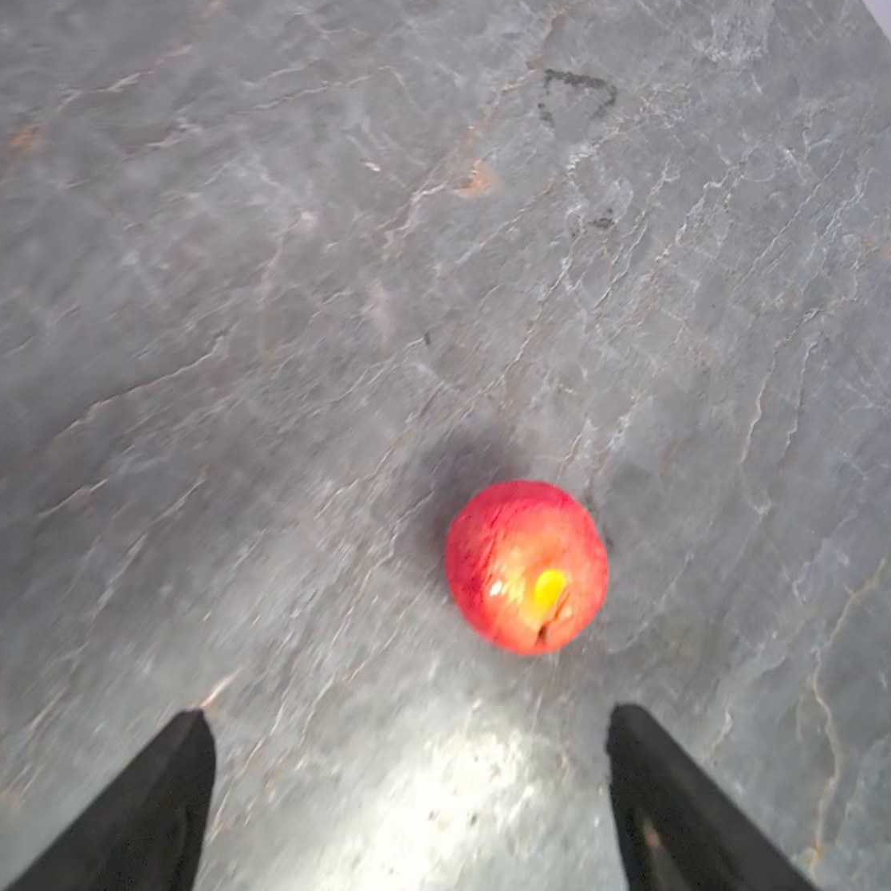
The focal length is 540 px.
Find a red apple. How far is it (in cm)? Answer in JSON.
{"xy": [526, 558], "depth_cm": 17.2}
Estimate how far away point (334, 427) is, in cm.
21.2
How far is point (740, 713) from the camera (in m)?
0.236
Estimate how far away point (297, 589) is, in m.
0.199
